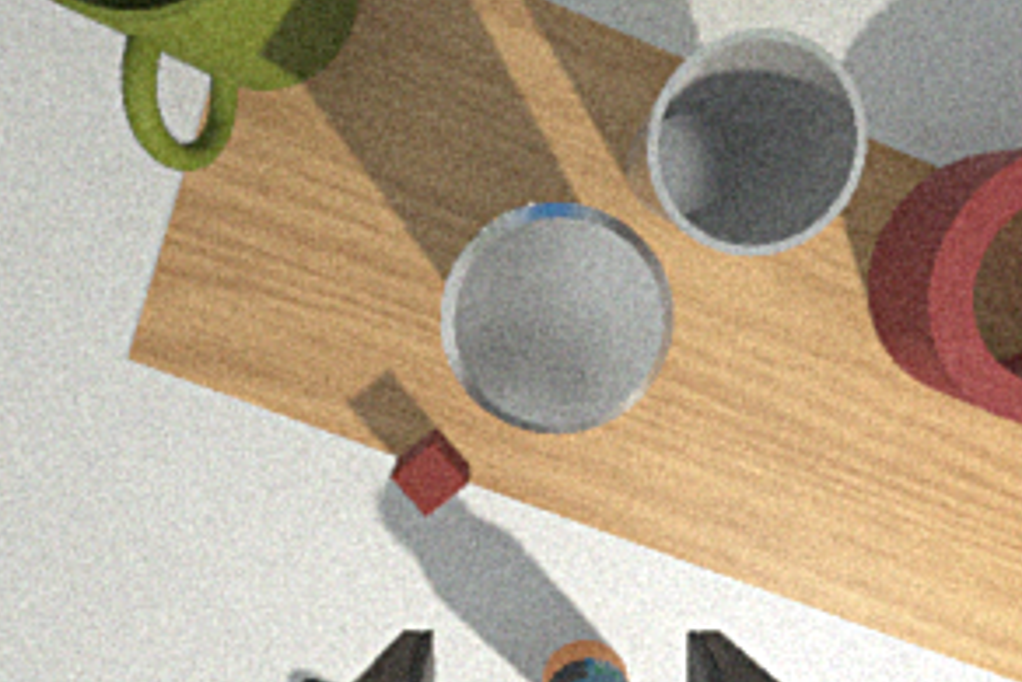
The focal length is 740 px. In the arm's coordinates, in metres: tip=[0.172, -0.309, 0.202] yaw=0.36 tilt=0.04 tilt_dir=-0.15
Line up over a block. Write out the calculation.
Block: at (432, 473)
Where the gripper would land: (524, 394)
Error right in the picture: about -0.041 m
Error up in the picture: about -0.029 m
Picture right, in the arm's axes = (cos(yaw), sin(yaw)) = (cos(0.36), sin(0.36)) = (0.936, 0.352)
Picture up, in the arm's axes = (-sin(yaw), cos(yaw)) = (-0.352, 0.936)
Move = error right * picture right + error up * picture up = -0.041 * (0.936, 0.352) + (-0.029) * (-0.352, 0.936) = (-0.028, -0.042) m
New position = tip + move = (0.172, -0.309) + (-0.028, -0.042) = (0.144, -0.351) m
Length of the move = sqrt((-0.028)^2 + (-0.042)^2) = 0.050 m
Lined up before the move (within 0.02 m)? 0.050 >= 0.02, so no
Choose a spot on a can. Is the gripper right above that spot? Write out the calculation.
Can: at (558, 316)
Where the gripper would land: (524, 394)
Error right in the picture: about 0.006 m
Error up in the picture: about 0.052 m
Picture right, in the arm's axes = (cos(yaw), sin(yaw)) = (cos(0.36), sin(0.36)) = (0.936, 0.352)
Picture up, in the arm's axes = (-sin(yaw), cos(yaw)) = (-0.352, 0.936)
Move = error right * picture right + error up * picture up = 0.006 * (0.936, 0.352) + 0.052 * (-0.352, 0.936) = (-0.013, 0.051) m
New position = tip + move = (0.172, -0.309) + (-0.013, 0.051) = (0.159, -0.258) m
Length of the move = sqrt((-0.013)^2 + 0.051^2) = 0.053 m
Lined up (within 0.02 m)? 0.053 >= 0.02, so no
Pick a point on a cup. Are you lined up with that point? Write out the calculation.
Cup: at (750, 145)
Where the gripper would land: (524, 394)
Error right in the picture: about 0.090 m
Error up in the picture: about 0.105 m
Picture right, in the arm's axes = (cos(yaw), sin(yaw)) = (cos(0.36), sin(0.36)) = (0.936, 0.352)
Picture up, in the arm's axes = (-sin(yaw), cos(yaw)) = (-0.352, 0.936)
Move = error right * picture right + error up * picture up = 0.090 * (0.936, 0.352) + 0.105 * (-0.352, 0.936) = (0.047, 0.130) m
New position = tip + move = (0.172, -0.309) + (0.047, 0.130) = (0.219, -0.179) m
Length of the move = sqrt(0.047^2 + 0.130^2) = 0.138 m
Lined up (within 0.02 m)? 0.138 >= 0.02, so no
